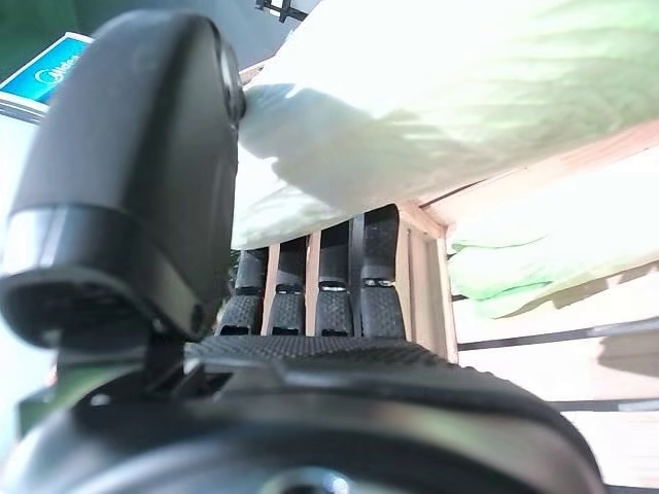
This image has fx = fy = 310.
Camera-to-pixel <376, 240> range? Roughly is fine.
~5 inches.

